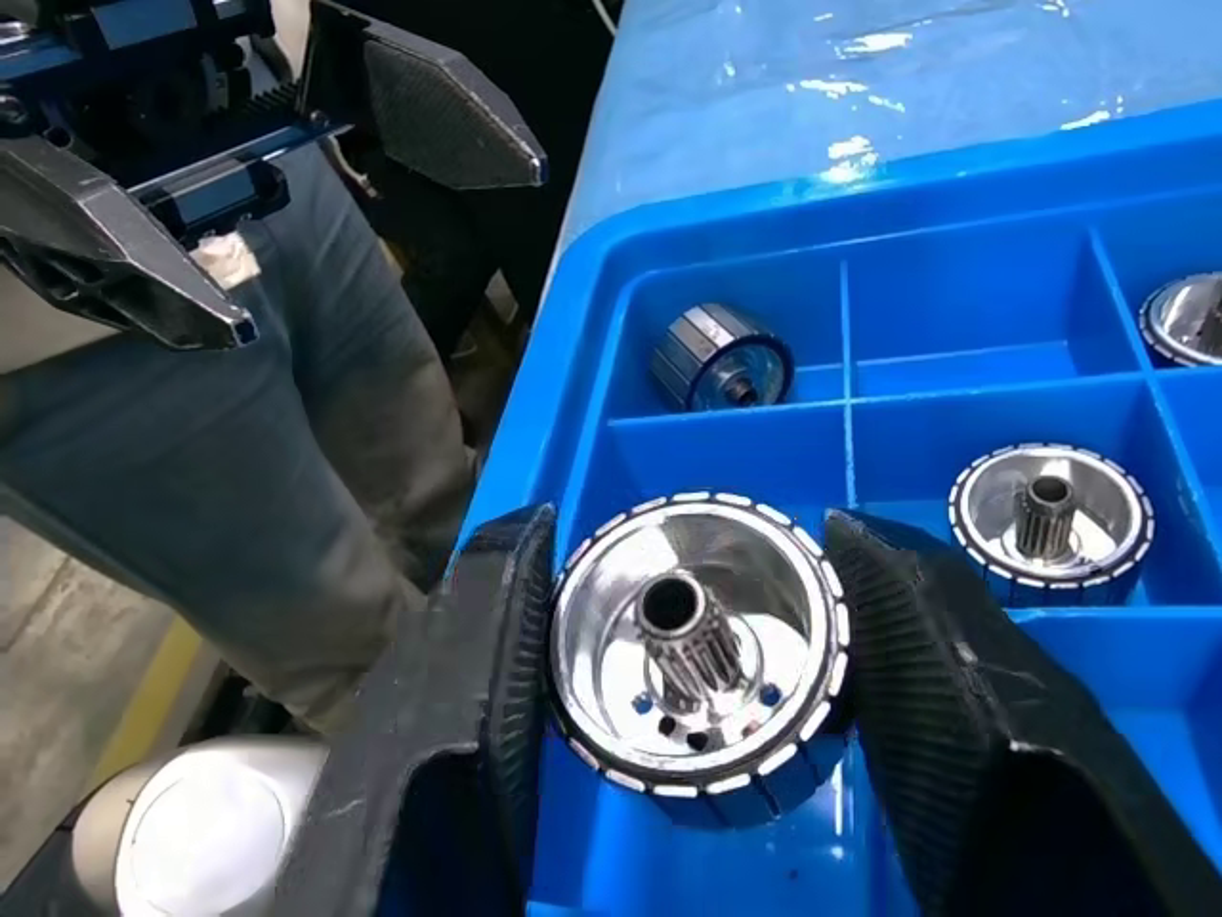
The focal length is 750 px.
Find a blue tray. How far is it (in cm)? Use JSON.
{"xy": [951, 300], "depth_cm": 18.6}
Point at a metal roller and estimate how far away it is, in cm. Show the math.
Position in the image: (701, 619)
Edge pixels: (690, 823), (708, 493)
Apparent size = √((708 − 690)² + (823 − 493)²) = 330 px
True size ≈ 3.7 cm
Depth = focal length × true size ÷ apparent size = 750 × 3.7 ÷ 330 = 8.4 cm
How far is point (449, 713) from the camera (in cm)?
6.2
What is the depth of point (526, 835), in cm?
7.0
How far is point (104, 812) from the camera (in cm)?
30.2
